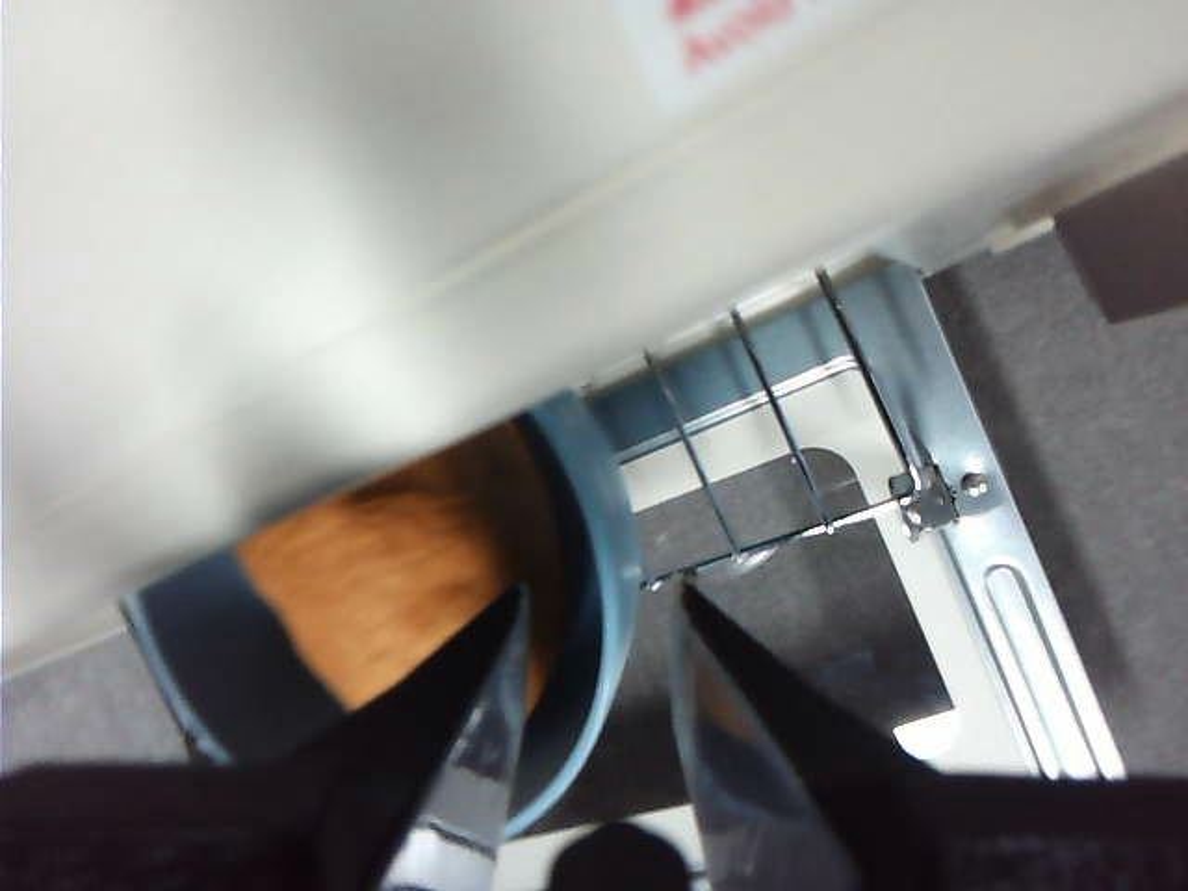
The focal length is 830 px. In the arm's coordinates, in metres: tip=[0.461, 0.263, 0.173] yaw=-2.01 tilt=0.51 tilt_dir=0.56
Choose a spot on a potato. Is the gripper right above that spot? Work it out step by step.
Potato: at (401, 578)
Where the gripper would land: (806, 482)
Error right in the image ~ -0.046 m
Error up in the image ~ -0.003 m
Image right, in the arm's axes = (cos(yaw), sin(yaw)) = (cos(-2.01), sin(-2.01)) = (-0.425, -0.905)
Image up, in the arm's axes = (-sin(yaw), cos(yaw)) = (0.905, -0.425)
Move = error right * image right + error up * image up = -0.046 * (-0.425, -0.905) + (-0.003) * (0.905, -0.425) = (0.017, 0.043) m
Target = tip + move = (0.461, 0.263) + (0.017, 0.043) = (0.478, 0.306) m
Distance to move = sqrt(0.017**2 + 0.043**2) = 0.046 m
Lined up (within 0.02 m)? 0.046 >= 0.02, so no
